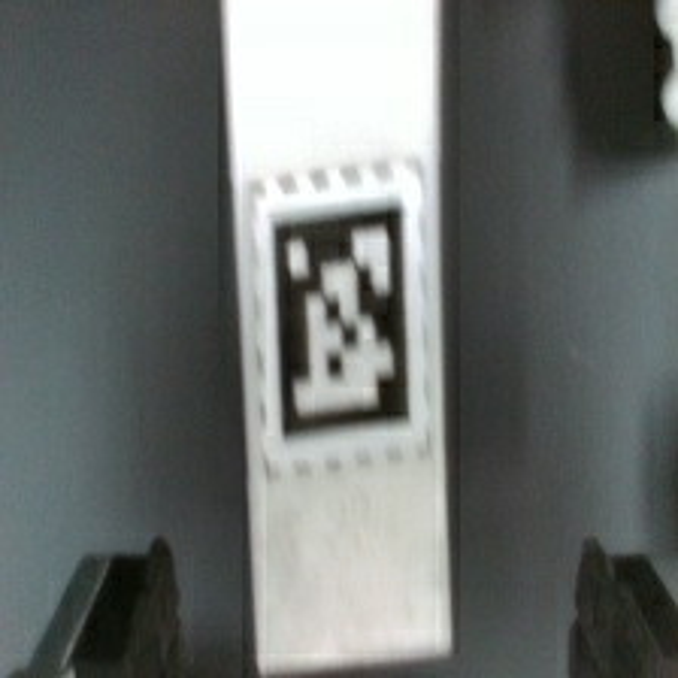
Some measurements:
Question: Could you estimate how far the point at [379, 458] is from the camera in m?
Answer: 0.073m.

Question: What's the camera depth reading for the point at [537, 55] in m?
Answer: 0.098m.

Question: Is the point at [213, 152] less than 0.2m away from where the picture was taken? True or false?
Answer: True.

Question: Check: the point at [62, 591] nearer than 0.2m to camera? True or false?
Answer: True.

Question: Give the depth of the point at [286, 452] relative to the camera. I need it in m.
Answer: 0.074m.

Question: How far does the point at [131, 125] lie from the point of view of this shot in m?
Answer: 0.102m.

